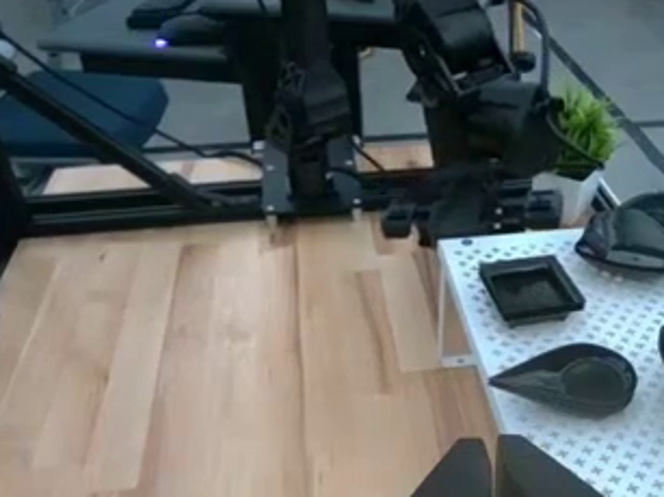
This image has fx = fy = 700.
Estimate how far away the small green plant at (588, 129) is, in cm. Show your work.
Actual size: about 9.5 cm
Edge pixels: (588, 91), (588, 173)
Apparent size = 173 - 91 = 82 px
Depth = focal length * actual size / apparent size = 700 * 9.5 / 82 = 81.1 cm
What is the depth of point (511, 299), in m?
0.523
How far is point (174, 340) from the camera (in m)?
0.706
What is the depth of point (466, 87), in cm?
60.0
